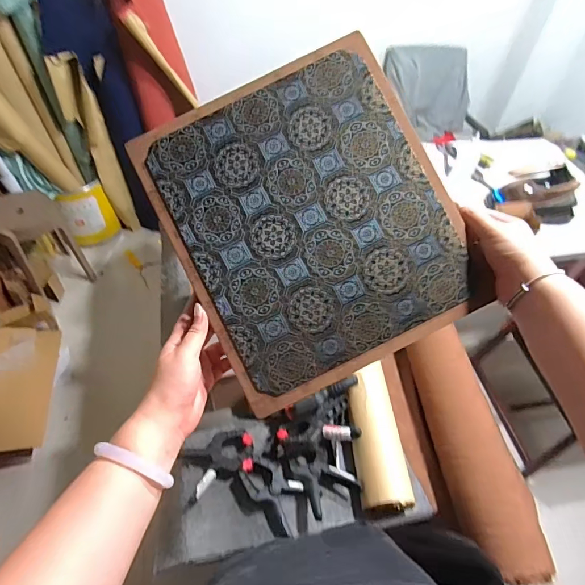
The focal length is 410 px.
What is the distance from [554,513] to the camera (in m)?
1.47

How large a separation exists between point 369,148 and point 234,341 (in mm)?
275

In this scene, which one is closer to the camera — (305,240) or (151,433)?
(151,433)

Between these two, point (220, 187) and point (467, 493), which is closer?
point (220, 187)

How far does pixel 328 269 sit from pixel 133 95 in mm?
1760

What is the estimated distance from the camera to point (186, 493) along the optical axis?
81.2 centimetres

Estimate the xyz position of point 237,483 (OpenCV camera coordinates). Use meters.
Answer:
(-0.113, 0.391, 0.839)

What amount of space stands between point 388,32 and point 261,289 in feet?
7.96

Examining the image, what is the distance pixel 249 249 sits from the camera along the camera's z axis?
47.5 cm

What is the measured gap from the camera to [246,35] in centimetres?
234.5

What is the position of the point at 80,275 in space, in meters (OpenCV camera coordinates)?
(-1.062, -0.087, 2.060)

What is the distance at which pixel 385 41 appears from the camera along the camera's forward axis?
7.638 feet

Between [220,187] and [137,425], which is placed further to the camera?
[220,187]

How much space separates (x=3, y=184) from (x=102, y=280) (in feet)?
2.25

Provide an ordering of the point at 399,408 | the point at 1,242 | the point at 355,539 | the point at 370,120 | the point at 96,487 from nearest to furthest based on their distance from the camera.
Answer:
the point at 96,487
the point at 355,539
the point at 370,120
the point at 399,408
the point at 1,242

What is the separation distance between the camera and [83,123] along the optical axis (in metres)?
1.82

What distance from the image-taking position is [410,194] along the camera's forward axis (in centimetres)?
47.8

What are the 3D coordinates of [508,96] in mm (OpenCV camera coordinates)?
(1205, -1094, 2294)

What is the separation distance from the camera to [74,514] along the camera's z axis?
1.183 ft

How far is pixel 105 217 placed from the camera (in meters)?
2.15

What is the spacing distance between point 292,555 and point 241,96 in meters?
0.50

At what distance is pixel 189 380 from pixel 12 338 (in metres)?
1.62

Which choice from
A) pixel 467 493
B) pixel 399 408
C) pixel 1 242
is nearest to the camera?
pixel 467 493
